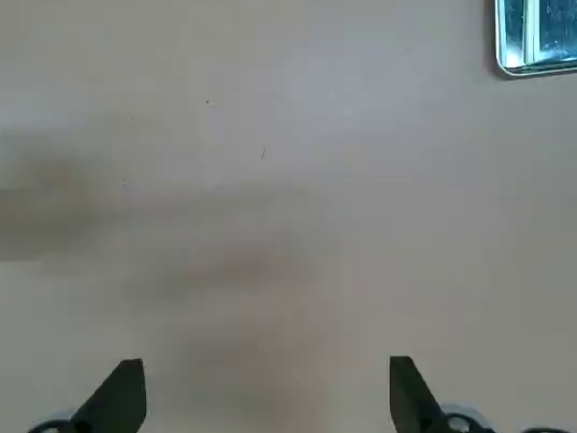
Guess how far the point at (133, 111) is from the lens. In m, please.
roughly 0.554 metres
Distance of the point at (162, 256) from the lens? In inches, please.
roughly 23.2 inches
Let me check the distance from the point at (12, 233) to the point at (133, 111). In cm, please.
roughly 25.0 centimetres
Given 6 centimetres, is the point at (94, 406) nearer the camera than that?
no
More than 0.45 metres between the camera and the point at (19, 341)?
yes
